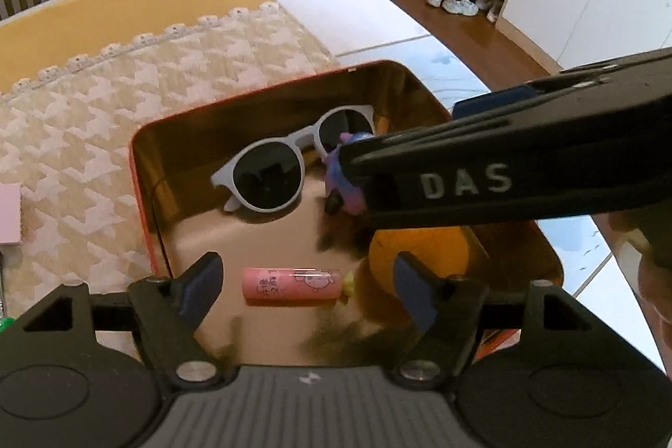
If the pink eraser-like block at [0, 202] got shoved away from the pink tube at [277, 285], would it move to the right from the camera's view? no
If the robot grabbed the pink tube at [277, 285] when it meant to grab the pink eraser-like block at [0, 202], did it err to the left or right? right
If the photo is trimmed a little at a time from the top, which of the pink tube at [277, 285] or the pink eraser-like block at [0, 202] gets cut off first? the pink eraser-like block
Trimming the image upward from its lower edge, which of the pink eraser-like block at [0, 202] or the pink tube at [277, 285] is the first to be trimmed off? the pink tube
